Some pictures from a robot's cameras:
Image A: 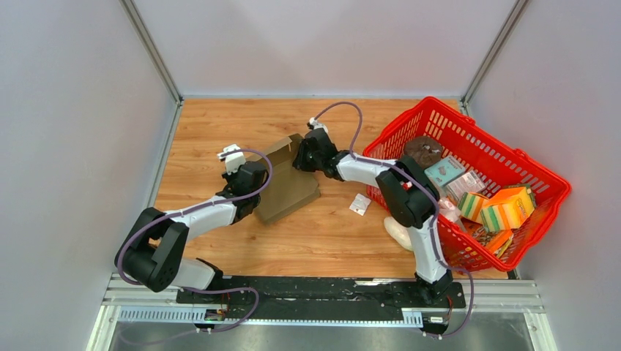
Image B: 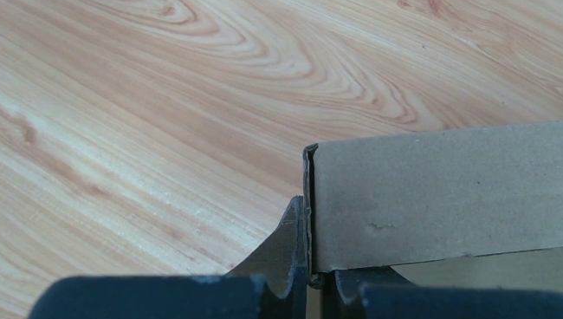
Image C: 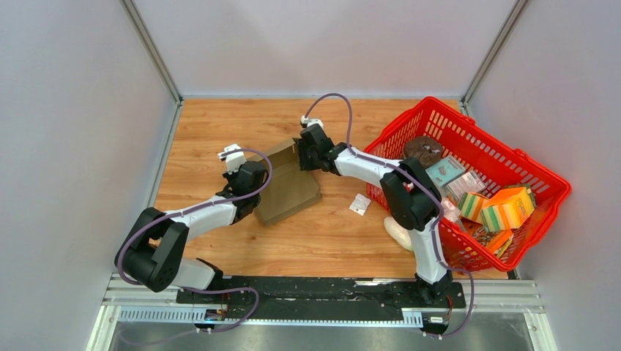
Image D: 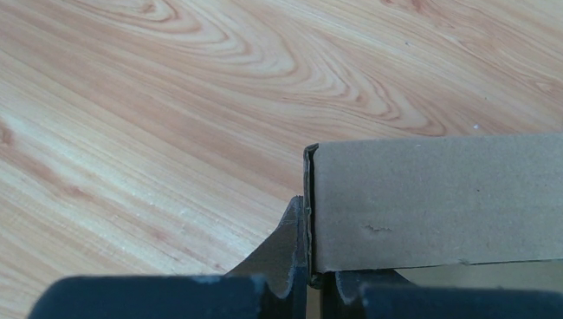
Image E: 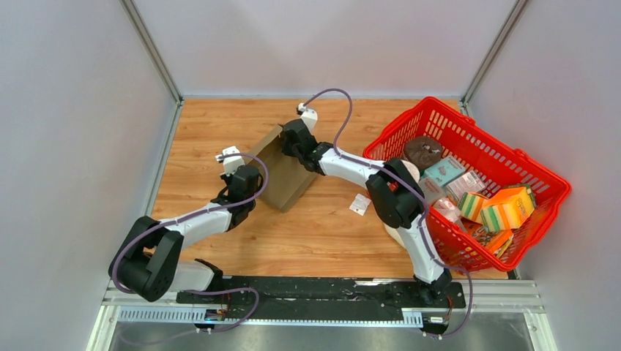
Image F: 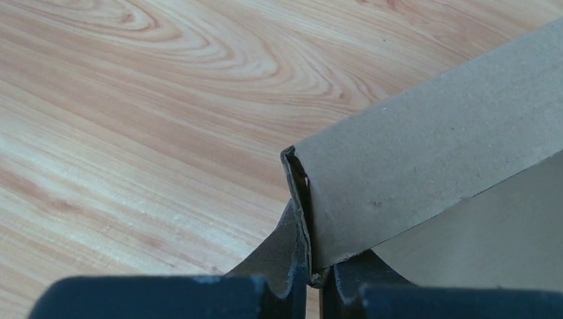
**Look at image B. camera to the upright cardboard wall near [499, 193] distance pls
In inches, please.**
3.0 inches

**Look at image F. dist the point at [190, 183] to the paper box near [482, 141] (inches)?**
6.7 inches

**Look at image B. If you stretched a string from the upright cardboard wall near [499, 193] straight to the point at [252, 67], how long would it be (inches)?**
7.4 inches

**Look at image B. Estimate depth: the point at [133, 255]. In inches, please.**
8.5 inches

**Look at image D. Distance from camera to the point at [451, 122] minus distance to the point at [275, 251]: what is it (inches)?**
5.1 inches

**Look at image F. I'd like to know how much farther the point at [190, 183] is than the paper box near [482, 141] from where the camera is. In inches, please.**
5.2 inches

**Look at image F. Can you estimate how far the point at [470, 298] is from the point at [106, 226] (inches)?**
8.7 inches

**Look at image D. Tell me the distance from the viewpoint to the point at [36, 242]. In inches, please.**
8.6 inches

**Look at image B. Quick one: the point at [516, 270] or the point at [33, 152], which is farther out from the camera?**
The point at [33, 152]

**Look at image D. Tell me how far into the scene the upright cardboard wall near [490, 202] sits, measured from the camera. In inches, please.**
3.0 inches

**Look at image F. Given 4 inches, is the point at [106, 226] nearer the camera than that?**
No

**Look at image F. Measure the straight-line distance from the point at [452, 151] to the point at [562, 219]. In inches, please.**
6.7 inches

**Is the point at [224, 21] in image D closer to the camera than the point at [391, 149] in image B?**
No

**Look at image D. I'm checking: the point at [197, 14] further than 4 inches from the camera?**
Yes

